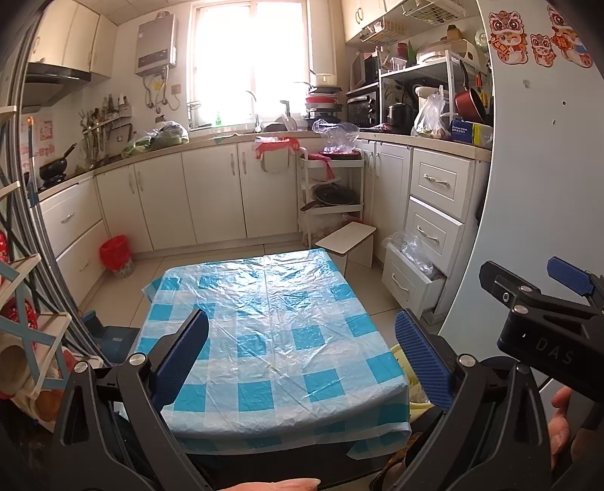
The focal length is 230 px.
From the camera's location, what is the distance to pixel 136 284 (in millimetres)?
1236

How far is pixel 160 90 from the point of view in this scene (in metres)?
1.363

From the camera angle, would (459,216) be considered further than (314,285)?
Yes

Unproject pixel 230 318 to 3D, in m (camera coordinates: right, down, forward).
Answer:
(-0.150, 0.158, 0.467)

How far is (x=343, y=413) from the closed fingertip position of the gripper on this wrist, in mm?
263

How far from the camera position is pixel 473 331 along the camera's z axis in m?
0.473

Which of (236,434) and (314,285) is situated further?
(314,285)

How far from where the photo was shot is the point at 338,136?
1.148 meters

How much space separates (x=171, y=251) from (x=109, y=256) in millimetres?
489

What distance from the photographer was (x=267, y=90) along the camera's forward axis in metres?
1.633

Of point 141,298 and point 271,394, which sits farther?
point 141,298

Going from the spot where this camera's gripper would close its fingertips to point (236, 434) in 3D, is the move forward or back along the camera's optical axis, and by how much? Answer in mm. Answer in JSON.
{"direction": "forward", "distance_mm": 111}

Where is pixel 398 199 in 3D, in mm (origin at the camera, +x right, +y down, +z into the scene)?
(466, -217, 1028)

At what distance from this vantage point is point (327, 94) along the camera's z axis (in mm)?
1431

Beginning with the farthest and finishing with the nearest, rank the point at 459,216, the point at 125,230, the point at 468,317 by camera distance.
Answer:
the point at 125,230, the point at 459,216, the point at 468,317

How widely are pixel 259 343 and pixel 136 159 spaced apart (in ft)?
4.815

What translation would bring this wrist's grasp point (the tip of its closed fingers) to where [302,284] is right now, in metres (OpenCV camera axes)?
(0.005, 0.061, 0.441)

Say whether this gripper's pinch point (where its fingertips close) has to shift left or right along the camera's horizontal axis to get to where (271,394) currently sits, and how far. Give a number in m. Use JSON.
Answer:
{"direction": "left", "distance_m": 0.045}

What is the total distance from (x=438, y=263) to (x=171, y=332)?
0.904 meters

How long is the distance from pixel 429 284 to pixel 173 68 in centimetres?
232.4

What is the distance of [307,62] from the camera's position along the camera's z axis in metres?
1.579

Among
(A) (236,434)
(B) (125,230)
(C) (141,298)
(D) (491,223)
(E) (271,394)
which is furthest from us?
(B) (125,230)

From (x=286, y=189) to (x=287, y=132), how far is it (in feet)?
1.231

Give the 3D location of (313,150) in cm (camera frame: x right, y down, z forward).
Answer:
(8.2, -60.5, 139.8)

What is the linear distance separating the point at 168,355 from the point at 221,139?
1450 millimetres

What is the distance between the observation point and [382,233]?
121.8cm

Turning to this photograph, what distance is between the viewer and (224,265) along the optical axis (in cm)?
65.4
